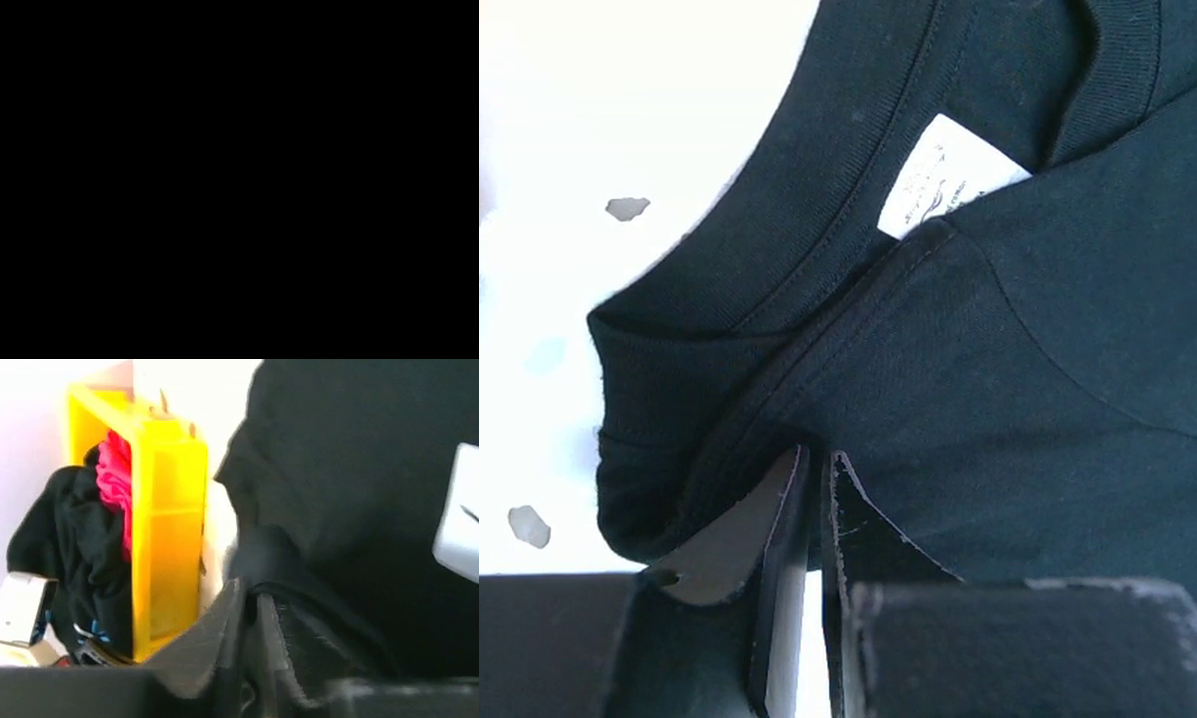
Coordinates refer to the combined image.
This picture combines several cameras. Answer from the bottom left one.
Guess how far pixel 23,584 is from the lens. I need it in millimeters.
Around 299 millimeters.
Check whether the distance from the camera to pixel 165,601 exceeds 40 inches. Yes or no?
No.
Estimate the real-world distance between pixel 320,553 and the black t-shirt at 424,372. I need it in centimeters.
Around 11.1 centimeters.
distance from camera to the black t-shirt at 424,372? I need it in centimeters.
Around 18.6 centimeters.
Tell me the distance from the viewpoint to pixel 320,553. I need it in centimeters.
Around 26.2 centimeters.
